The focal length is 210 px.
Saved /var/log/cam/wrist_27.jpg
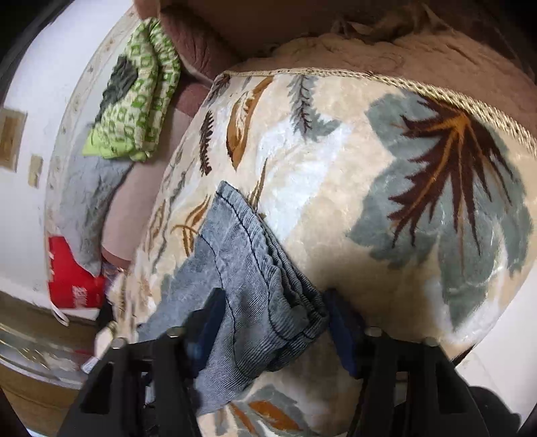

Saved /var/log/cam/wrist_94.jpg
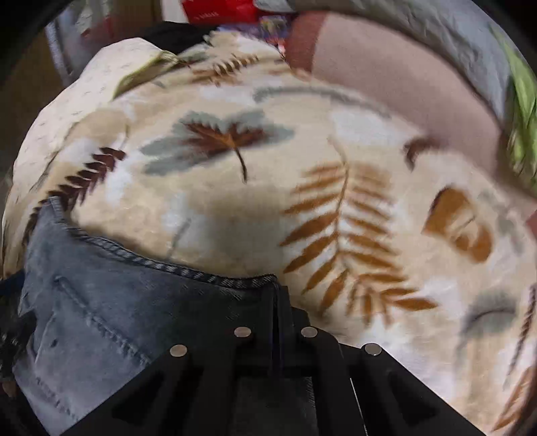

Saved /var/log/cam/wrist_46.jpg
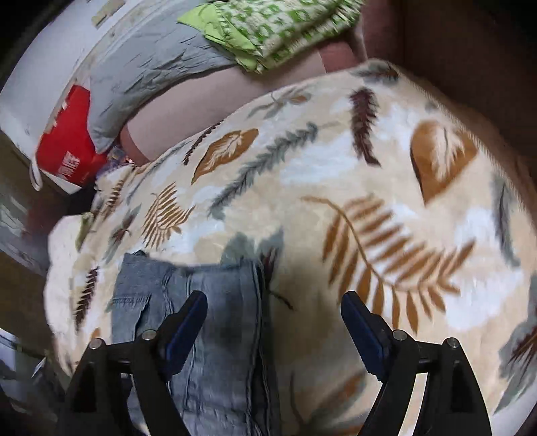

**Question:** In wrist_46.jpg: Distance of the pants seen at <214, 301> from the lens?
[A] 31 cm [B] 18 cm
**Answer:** B

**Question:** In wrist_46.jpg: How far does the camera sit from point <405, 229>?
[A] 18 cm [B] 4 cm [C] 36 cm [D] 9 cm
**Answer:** A

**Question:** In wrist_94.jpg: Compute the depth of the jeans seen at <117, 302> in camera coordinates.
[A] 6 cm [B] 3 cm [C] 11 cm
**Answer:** C

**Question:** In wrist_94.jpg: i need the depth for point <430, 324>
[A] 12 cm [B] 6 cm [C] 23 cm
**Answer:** A

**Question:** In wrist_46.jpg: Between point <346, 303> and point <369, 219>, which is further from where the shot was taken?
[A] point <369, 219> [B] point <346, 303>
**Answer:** A

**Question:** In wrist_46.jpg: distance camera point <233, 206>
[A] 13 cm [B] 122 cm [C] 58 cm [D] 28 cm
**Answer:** D

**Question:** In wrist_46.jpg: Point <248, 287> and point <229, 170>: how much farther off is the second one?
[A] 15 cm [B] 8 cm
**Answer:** A

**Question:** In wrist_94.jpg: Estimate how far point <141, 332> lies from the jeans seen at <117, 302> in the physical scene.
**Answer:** 3 cm

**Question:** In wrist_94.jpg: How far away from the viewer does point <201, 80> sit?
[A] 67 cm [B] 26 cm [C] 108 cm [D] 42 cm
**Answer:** B

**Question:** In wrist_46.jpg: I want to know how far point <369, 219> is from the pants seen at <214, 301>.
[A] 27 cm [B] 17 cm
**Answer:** B

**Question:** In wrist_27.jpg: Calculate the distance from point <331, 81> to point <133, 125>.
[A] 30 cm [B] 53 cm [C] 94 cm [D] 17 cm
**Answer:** B

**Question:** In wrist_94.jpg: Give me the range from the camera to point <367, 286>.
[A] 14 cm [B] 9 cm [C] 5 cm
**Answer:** A

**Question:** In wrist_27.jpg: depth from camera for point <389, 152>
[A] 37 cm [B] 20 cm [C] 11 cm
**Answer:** C

